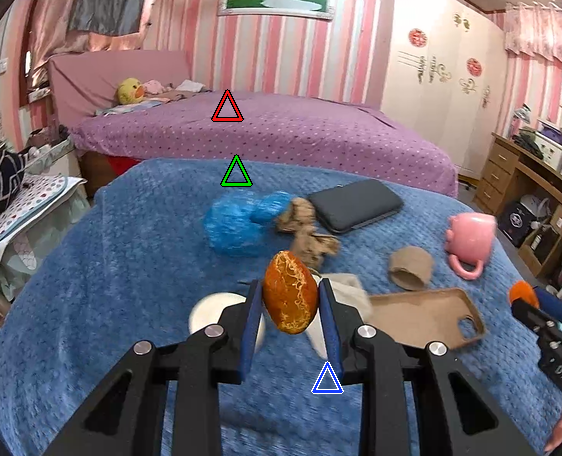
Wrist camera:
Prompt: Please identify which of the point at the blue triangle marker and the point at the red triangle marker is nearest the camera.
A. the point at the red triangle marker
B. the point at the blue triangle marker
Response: B

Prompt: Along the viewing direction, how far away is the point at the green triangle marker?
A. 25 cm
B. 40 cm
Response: B

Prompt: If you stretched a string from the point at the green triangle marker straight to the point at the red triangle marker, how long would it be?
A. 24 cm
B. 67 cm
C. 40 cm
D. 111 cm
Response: D

